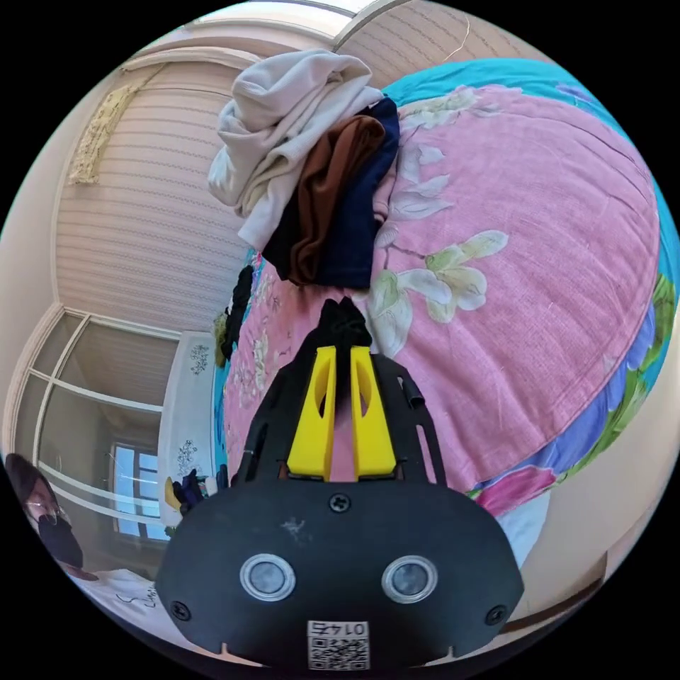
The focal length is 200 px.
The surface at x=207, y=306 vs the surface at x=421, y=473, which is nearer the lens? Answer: the surface at x=421, y=473
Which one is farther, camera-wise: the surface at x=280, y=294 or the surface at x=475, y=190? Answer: the surface at x=280, y=294
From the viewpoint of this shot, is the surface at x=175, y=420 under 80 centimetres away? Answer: no
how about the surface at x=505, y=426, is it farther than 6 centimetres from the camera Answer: yes
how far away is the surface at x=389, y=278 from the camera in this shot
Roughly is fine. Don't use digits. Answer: eighteen centimetres
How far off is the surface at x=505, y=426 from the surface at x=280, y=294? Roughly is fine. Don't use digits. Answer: forty-nine centimetres
